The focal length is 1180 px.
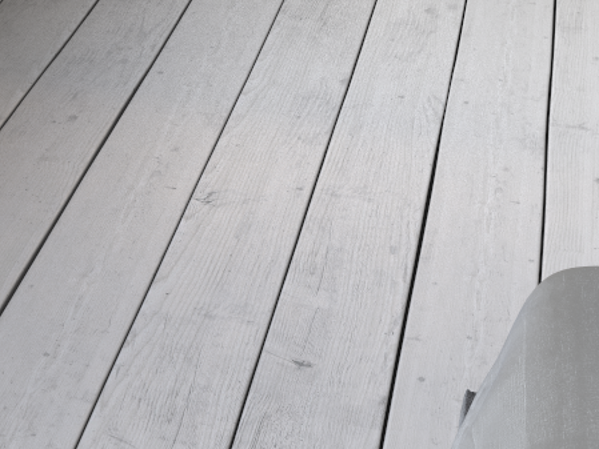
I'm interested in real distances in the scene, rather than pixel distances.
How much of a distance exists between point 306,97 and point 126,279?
1.76 feet

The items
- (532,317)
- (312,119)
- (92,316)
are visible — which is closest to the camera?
(532,317)

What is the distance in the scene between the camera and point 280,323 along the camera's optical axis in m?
1.57

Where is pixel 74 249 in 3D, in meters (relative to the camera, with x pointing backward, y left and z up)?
(-1.68, 0.32, -0.03)

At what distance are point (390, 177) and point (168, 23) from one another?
2.01ft

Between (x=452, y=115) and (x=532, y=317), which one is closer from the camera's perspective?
(x=532, y=317)

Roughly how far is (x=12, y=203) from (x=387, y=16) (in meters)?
0.85

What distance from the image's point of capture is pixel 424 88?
2.04 m

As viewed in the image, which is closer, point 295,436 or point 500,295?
point 295,436

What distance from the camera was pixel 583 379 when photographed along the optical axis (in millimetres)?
768

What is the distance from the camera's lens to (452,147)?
1903 millimetres

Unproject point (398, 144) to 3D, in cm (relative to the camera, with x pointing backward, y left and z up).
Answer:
(-190, -16, 13)

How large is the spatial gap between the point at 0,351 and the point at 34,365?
0.05 metres

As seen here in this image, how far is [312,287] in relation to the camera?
5.33 feet

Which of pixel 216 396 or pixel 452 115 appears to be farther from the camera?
pixel 452 115

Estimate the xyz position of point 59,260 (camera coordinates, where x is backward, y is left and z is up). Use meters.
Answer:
(-1.66, 0.33, -0.05)

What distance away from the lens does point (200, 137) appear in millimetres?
1902

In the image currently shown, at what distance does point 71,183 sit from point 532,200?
2.30ft

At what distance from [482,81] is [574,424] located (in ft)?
4.55

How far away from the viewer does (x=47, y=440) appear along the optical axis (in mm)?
1404

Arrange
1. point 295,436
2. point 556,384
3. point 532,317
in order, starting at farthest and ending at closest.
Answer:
point 295,436 > point 532,317 > point 556,384

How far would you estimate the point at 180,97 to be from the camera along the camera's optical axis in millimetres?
1995

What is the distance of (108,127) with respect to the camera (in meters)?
1.92
